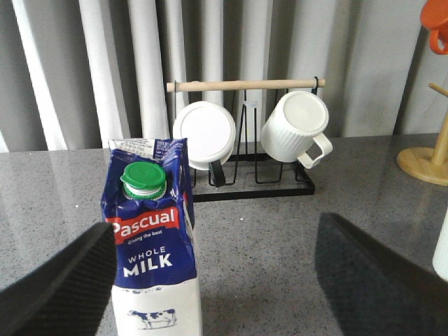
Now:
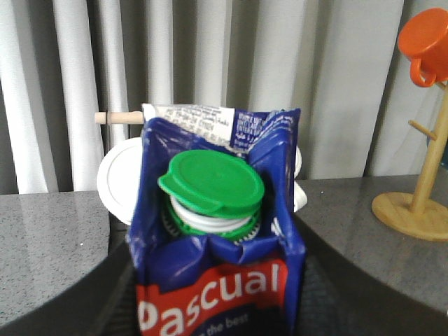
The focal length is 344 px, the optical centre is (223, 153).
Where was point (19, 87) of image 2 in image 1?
[103, 63]
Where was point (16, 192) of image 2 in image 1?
[100, 147]
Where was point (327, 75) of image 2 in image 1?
[360, 43]
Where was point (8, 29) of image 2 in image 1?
[94, 17]
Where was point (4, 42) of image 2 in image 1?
[92, 27]
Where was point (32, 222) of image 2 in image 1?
hidden
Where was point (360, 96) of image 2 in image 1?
[391, 62]
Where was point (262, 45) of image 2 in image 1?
[299, 19]
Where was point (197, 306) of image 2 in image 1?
moved
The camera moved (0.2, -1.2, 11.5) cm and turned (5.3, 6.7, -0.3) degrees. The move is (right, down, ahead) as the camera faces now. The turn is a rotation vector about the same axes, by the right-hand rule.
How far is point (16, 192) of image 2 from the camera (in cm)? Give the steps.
Match in image 1: (100, 147)
Lens distortion: small
Corrected for the turn = (100, 147) rotated by (-5.3, -6.7, 0.3) degrees = (52, 179)
Shift in x = 52 − 16 = 36 px
Pixels from centre = 52 − 223 = -171 px
Depth = (focal length × move right − pixels from centre × move ahead) ÷ shift = (344 × 0.2 − (-171) × 11.5) ÷ 36 = (68.8 − (-1966.5)) ÷ 36 = 2035.3 ÷ 36 = 56.5 cm
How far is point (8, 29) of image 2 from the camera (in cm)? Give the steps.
Match in image 1: (94, 17)
Lens distortion: small
Corrected for the turn = (94, 17) rotated by (-5.3, -6.7, 0.3) degrees = (52, 46)
Shift in x = 52 − 8 = 44 px
Pixels from centre = 52 − 223 = -171 px
Depth = (focal length × move right − pixels from centre × move ahead) ÷ shift = (344 × 0.2 − (-171) × 11.5) ÷ 44 = (68.8 − (-1966.5)) ÷ 44 = 2035.3 ÷ 44 = 46.3 cm
